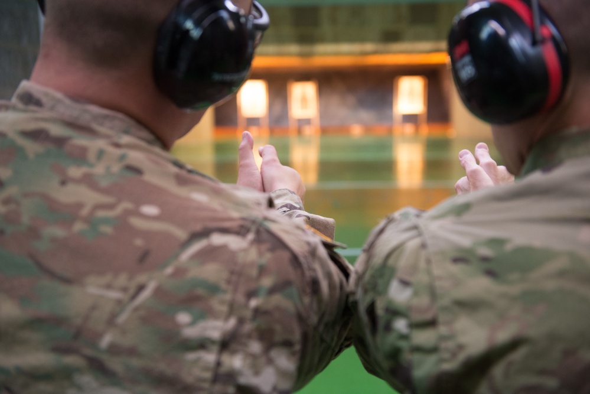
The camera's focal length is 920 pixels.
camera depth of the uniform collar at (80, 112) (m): 0.832
